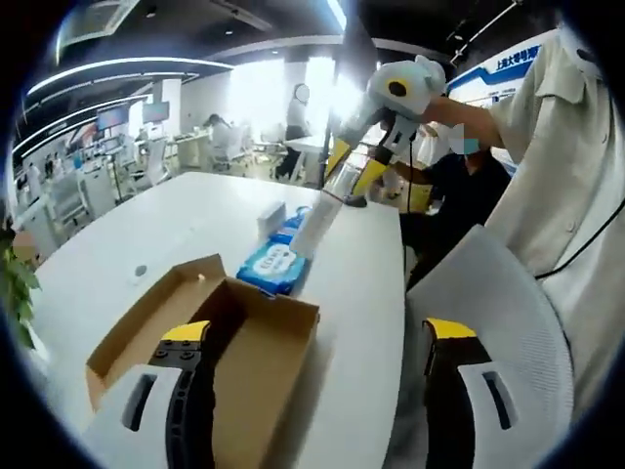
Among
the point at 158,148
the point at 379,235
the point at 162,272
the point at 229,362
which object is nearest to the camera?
the point at 229,362

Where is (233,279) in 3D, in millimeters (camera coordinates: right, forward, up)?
(-131, 289, -72)

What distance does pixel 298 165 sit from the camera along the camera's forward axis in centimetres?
237.4

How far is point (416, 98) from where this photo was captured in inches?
7.04

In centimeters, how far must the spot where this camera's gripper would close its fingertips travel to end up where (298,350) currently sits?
21.7

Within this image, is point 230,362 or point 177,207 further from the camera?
point 177,207

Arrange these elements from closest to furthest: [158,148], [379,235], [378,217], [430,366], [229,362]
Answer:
1. [430,366]
2. [229,362]
3. [379,235]
4. [378,217]
5. [158,148]

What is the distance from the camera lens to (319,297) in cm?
39.5

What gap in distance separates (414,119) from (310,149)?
2084mm

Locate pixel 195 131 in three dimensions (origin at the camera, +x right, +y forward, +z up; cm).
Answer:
(-238.6, 309.5, 194.3)

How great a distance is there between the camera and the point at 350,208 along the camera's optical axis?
0.764m

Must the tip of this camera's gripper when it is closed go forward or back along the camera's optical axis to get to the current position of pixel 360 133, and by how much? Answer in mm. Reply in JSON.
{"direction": "forward", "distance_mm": 107}

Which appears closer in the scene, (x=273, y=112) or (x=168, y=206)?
(x=168, y=206)

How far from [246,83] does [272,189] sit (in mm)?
5230

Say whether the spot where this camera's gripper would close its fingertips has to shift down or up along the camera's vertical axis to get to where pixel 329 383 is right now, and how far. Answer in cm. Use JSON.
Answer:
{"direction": "down", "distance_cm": 17.3}

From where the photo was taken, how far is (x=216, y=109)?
4.398 m

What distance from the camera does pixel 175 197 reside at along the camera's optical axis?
722 millimetres

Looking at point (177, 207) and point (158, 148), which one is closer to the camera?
point (177, 207)

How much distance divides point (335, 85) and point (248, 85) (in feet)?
15.912

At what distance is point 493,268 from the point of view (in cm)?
24.6

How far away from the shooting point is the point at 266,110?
4.459 m

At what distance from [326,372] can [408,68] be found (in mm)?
418

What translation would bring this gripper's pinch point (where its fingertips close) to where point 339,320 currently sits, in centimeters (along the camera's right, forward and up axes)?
(3.8, 22.5, -11.0)

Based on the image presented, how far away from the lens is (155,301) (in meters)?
0.282

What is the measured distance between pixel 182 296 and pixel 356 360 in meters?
0.337

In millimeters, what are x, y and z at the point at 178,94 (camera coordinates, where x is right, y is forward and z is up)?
(-3985, 3768, 3886)

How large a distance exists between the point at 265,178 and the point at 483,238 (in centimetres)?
346.9
